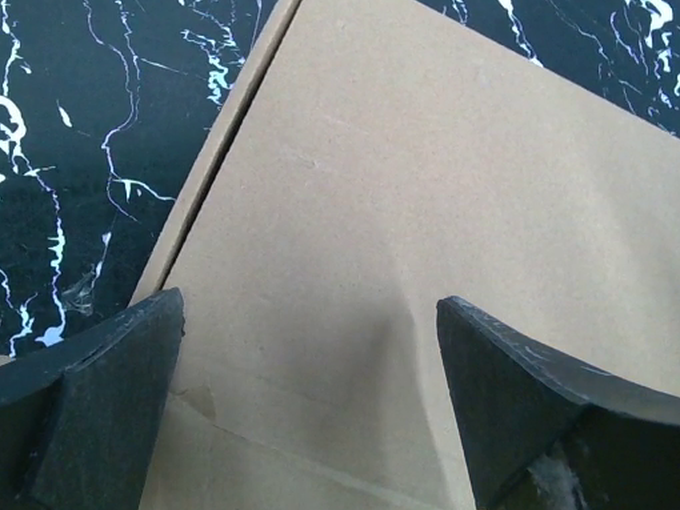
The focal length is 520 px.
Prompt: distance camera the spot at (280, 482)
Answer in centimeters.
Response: Around 14.4 cm.

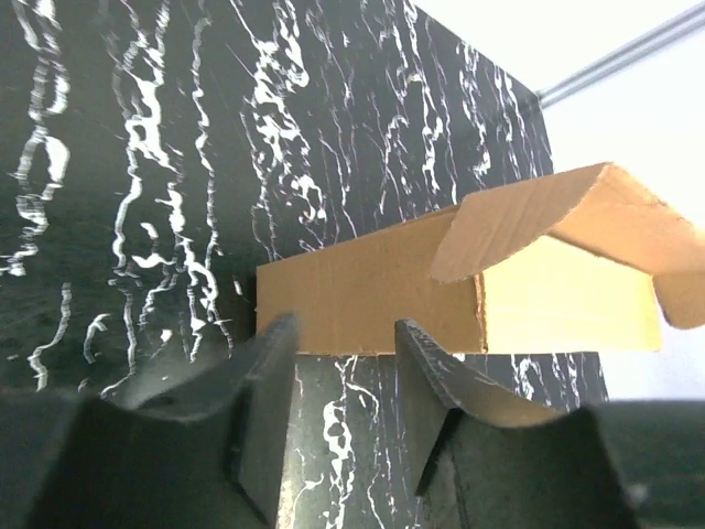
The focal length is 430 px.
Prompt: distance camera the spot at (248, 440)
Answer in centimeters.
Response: Around 7.9 cm.

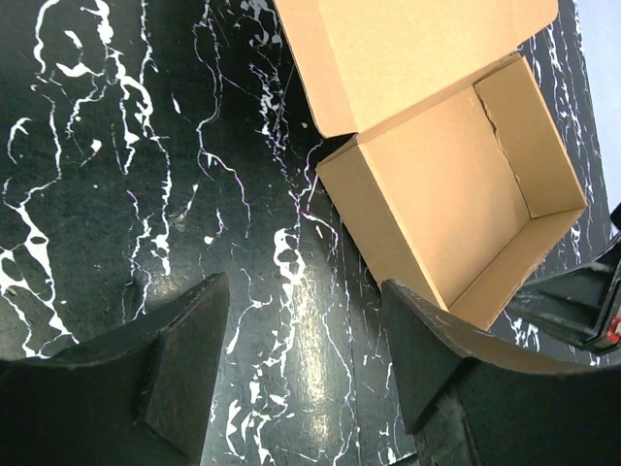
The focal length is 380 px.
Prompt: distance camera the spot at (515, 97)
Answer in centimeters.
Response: Around 41.7 cm.

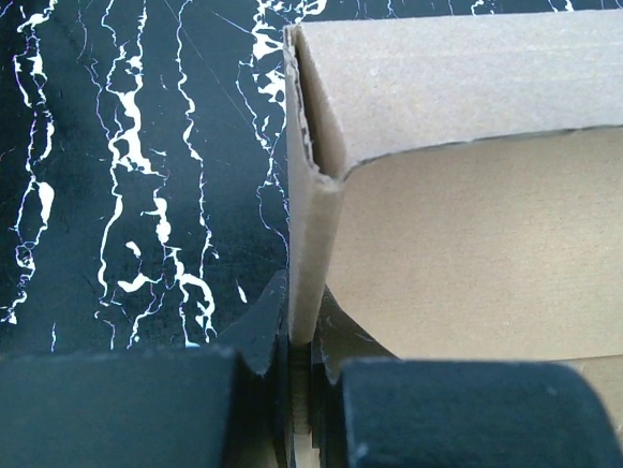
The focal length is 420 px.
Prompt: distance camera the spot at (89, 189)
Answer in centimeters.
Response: Around 25.1 cm.

